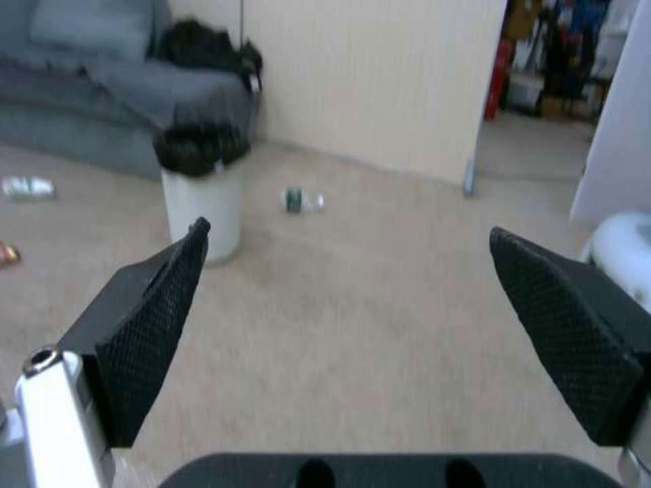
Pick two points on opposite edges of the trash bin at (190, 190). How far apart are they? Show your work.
True size ≈ 20.1 cm
Edges: (163, 188), (240, 196)
Size in pixels = sqrt((240 - 163)^2 + (196 - 188)^2) = 77 px
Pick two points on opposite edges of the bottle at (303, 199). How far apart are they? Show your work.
True size ≈ 17.0 cm
Edges: (281, 199), (324, 199)
Size in pixels = 324 - 281 = 43 px
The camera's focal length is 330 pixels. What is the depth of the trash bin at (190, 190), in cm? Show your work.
Distance = focal length * true size / size in pixels = 330 * 20.1 / 77 = 86.1 cm
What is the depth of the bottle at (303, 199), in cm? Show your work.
Distance = focal length * true size / size in pixels = 330 * 17.0 / 43 = 130.5 cm
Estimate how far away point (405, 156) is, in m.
1.79
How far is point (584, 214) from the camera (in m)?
1.53
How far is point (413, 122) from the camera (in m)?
1.73
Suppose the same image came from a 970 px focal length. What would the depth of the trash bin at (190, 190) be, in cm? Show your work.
Distance = focal length * true size / size in pixels = 970 * 20.1 / 77 = 253.2 cm
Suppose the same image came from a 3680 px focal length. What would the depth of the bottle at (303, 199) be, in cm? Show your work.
Distance = focal length * true size / size in pixels = 3680 * 17.0 / 43 = 1454.9 cm
